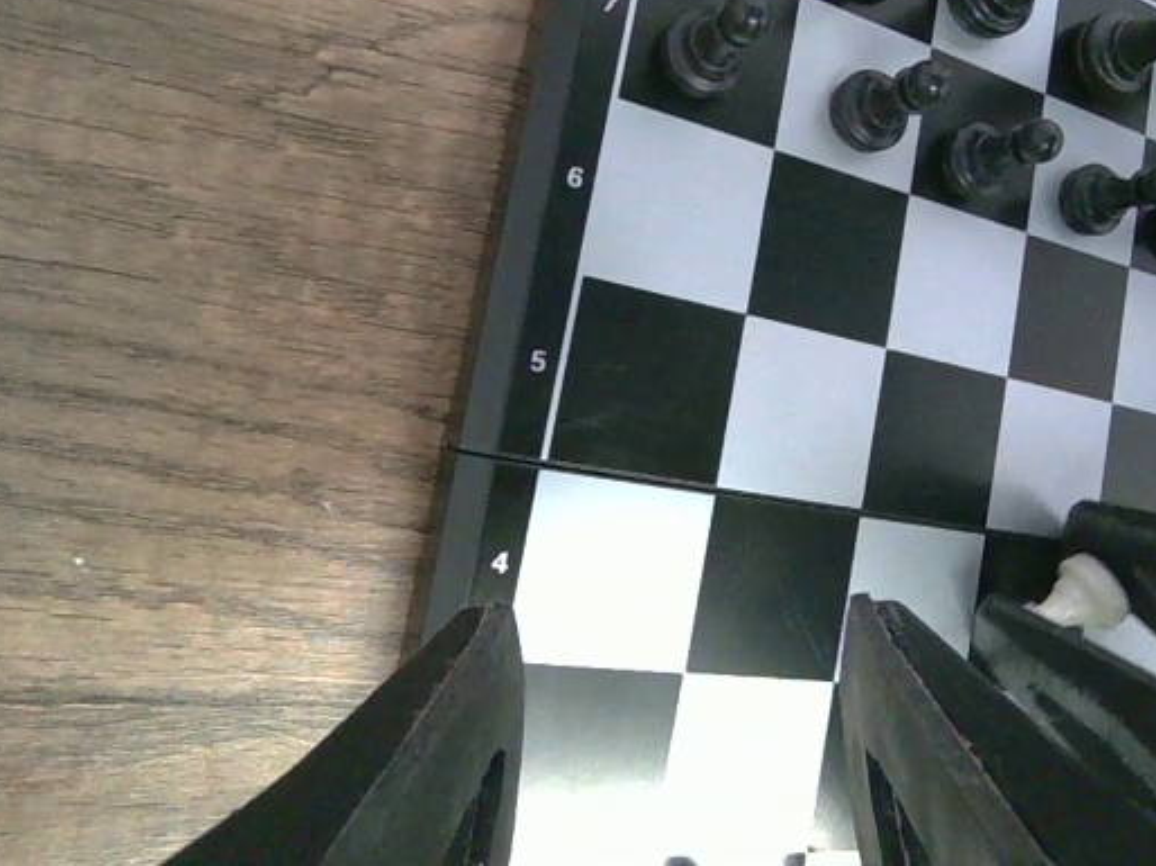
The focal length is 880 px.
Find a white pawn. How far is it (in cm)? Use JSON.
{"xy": [1087, 597], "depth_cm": 18.0}
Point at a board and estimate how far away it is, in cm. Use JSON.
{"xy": [783, 381], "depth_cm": 16.5}
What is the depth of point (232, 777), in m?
0.142
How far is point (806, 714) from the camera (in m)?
0.165
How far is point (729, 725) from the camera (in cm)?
15.9
